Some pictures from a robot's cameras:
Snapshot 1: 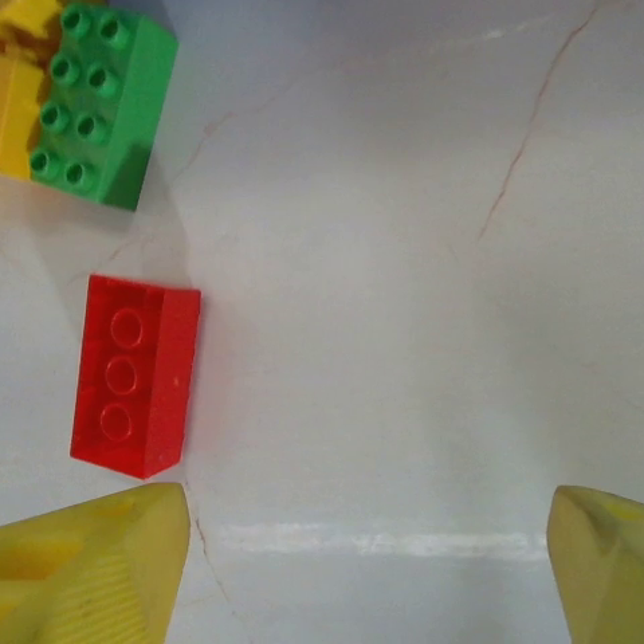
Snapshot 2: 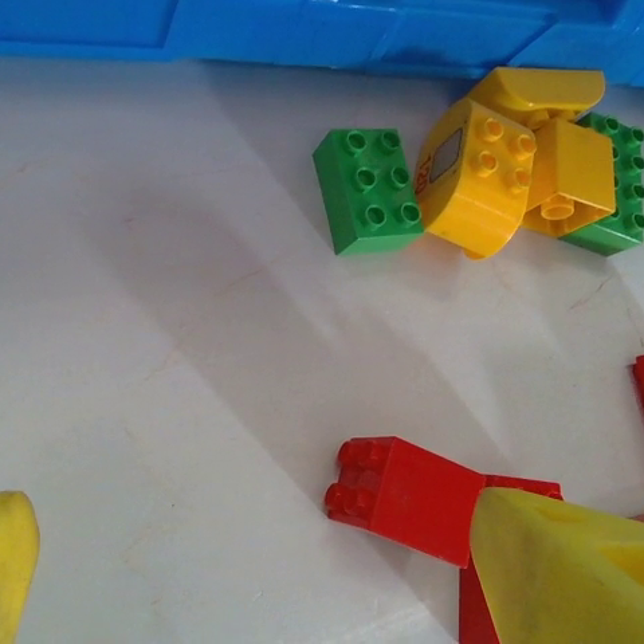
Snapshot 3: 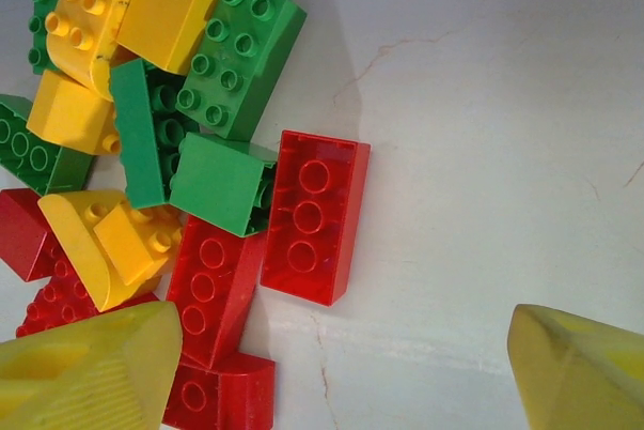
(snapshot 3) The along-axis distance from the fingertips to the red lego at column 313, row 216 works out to 3 in.
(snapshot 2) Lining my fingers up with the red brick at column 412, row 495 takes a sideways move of 2 in right.
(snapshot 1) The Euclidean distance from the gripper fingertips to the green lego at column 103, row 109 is 6 in.
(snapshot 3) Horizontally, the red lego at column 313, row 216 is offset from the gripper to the left.
